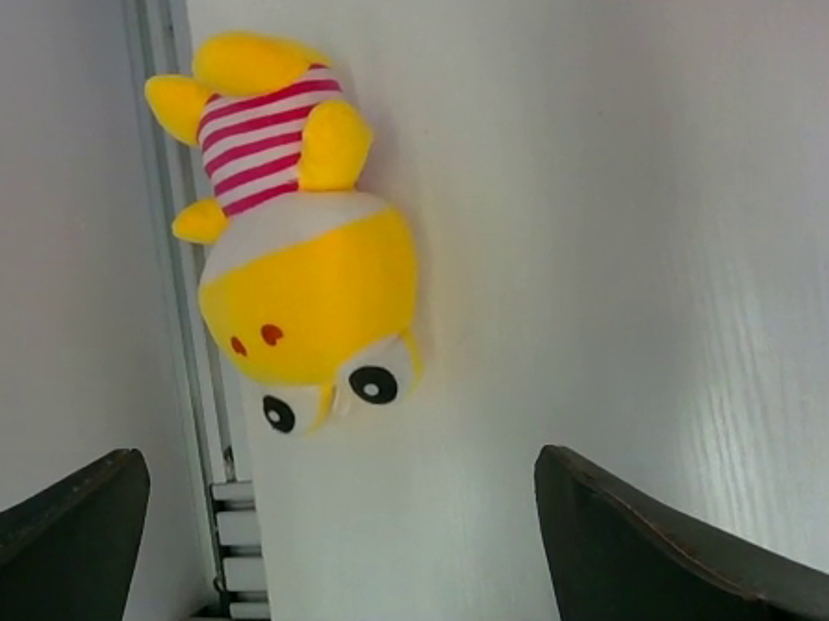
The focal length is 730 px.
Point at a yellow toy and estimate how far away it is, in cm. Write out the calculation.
Position in the image: (308, 284)
Endpoints: (223, 34), (346, 387)
Span in pixels = √((346 − 223)² + (387 − 34)²) = 374 px
True span ≈ 17.2 cm
Distance = focal length × true span / span in pixels = 730 × 17.2 / 374 = 33.6 cm
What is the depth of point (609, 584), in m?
0.11
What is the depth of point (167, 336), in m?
0.49
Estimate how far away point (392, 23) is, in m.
0.39
